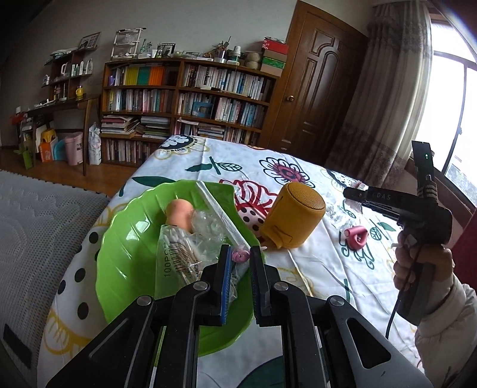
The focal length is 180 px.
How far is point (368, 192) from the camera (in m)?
0.191
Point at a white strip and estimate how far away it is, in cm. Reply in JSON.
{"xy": [217, 215], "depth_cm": 21.7}
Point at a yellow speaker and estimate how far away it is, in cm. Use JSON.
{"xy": [294, 219], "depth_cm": 22.6}
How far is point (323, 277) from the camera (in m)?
0.233
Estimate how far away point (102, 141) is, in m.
1.443
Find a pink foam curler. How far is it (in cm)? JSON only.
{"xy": [356, 237], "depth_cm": 30.7}
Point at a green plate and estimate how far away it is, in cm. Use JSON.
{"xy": [125, 244], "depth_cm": 17.5}
